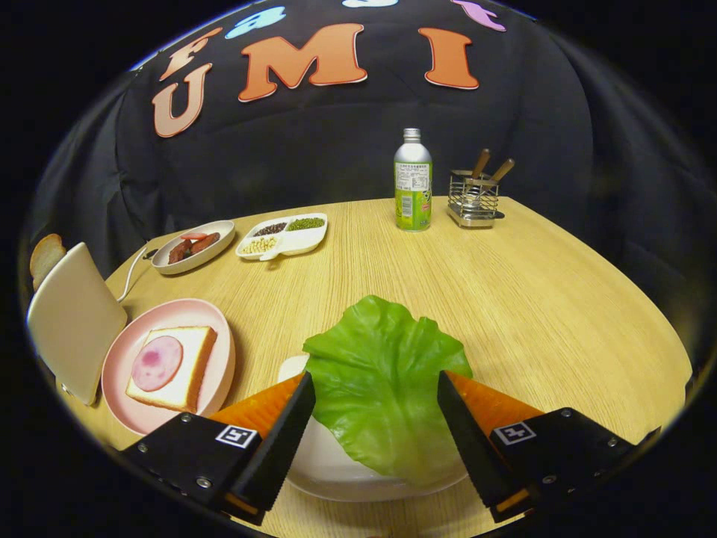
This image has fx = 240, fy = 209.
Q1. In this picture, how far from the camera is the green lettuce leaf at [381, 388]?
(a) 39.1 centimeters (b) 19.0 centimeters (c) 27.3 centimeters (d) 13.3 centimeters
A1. (d)

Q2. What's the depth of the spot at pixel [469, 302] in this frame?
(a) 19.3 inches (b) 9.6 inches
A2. (b)

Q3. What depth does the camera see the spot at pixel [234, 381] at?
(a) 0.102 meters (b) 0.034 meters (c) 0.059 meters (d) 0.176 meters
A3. (d)

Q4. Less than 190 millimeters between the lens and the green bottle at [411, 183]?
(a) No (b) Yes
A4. (a)

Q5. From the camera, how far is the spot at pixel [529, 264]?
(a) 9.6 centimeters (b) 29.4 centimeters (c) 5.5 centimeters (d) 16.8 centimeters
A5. (b)

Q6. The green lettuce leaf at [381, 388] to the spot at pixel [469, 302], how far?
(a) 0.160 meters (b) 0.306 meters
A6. (a)

